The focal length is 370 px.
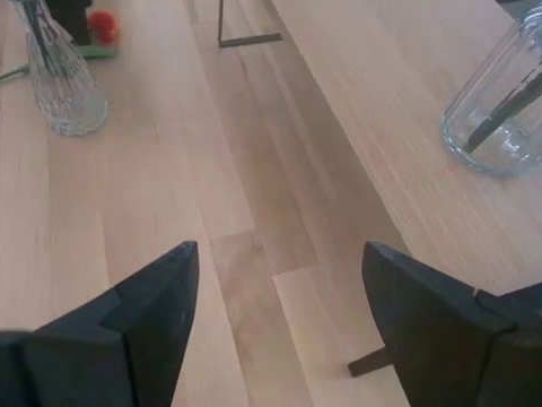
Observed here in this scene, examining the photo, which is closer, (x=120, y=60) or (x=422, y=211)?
(x=422, y=211)

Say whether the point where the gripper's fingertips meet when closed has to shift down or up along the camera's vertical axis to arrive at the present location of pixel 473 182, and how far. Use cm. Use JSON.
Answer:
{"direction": "up", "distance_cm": 3.1}

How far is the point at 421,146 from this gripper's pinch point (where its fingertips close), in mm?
162

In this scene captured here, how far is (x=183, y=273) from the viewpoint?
0.295 ft

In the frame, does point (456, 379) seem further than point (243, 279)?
No

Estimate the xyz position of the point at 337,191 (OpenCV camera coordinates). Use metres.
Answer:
(0.068, -0.012, 0.388)

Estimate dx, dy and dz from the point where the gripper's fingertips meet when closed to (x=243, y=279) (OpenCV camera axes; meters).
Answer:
(-0.026, 0.050, 0.215)

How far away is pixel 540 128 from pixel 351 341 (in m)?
0.205

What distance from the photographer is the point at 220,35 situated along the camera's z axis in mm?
484

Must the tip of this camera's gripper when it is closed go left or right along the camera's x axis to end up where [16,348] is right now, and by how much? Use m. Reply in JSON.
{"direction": "left", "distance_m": 0.026}

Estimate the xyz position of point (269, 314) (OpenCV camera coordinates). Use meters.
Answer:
(-0.002, 0.095, 0.312)

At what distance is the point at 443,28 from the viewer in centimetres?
30.1

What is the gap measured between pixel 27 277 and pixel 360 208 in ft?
1.045

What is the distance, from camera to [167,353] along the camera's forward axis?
0.265 ft

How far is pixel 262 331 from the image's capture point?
30.4 cm

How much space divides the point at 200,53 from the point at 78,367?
47.3 cm

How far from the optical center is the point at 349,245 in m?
0.359

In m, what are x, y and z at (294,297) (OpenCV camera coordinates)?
(0.020, 0.083, 0.323)

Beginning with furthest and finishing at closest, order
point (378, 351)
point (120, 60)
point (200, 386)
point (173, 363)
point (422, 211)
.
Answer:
point (120, 60)
point (378, 351)
point (200, 386)
point (422, 211)
point (173, 363)

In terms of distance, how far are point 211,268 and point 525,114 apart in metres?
0.247

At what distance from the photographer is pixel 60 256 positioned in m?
0.308

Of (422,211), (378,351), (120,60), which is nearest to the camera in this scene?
(422,211)

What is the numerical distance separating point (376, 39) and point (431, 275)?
246mm

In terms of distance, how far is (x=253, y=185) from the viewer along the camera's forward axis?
376mm

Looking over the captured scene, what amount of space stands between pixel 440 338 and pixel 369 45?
252 mm

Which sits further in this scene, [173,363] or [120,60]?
[120,60]

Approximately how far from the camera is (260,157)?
0.395m
